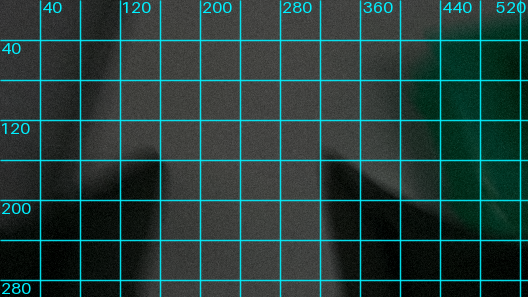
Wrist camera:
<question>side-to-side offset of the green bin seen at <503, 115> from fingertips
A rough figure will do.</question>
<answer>23 cm to the right.</answer>
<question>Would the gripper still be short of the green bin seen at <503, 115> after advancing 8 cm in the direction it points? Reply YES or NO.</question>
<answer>YES.</answer>
